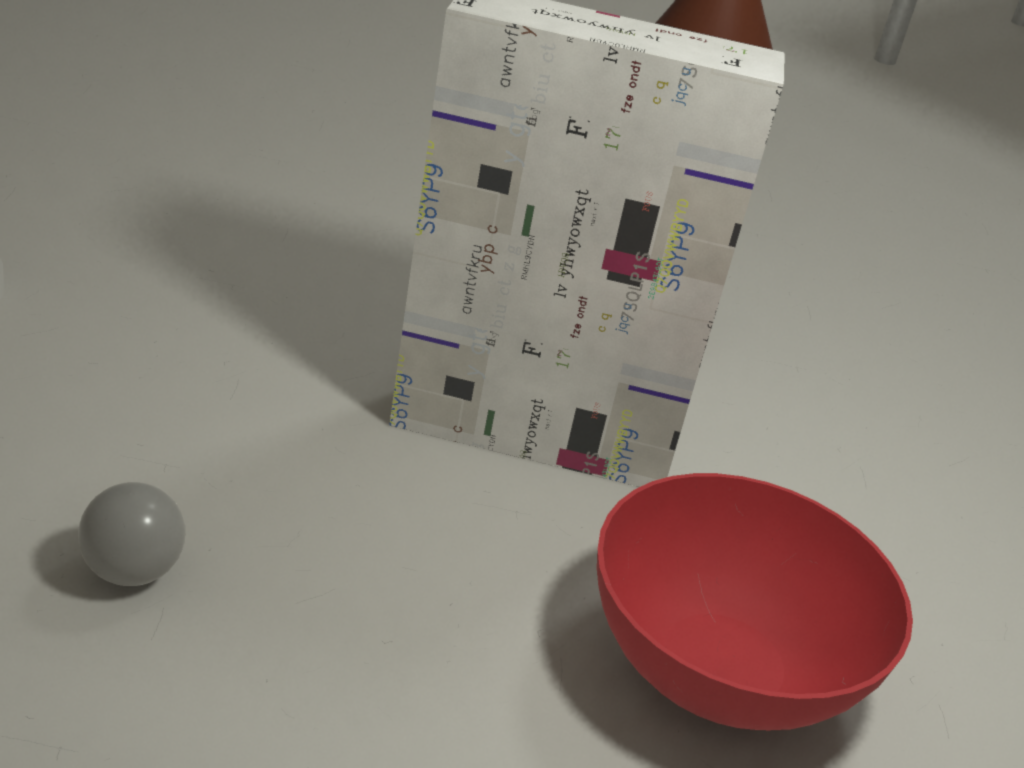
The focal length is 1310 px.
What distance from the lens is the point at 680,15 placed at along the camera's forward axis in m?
0.896

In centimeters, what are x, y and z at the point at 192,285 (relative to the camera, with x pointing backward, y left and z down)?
(-98.6, 24.0, -7.4)

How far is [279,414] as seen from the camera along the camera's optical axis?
87.4 cm

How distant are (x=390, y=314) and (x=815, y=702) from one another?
1.558 feet

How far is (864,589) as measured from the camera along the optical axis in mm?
752

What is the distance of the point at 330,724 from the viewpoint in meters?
0.670

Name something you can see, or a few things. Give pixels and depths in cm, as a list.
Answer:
- bowl (749,600): 78.6 cm
- ball (131,534): 69.2 cm

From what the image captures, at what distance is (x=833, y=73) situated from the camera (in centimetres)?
161.2

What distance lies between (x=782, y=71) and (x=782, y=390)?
1.096ft

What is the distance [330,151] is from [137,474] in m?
0.492

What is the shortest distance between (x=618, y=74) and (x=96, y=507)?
36.8cm

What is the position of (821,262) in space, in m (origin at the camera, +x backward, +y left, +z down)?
(-1.187, -0.280, -0.110)

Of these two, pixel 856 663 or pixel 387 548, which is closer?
pixel 856 663

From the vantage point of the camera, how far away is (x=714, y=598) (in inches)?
30.91

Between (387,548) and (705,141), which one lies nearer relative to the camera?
(705,141)

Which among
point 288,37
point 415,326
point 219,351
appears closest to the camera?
point 415,326

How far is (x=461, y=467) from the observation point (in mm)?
859

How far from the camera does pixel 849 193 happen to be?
4.341 feet
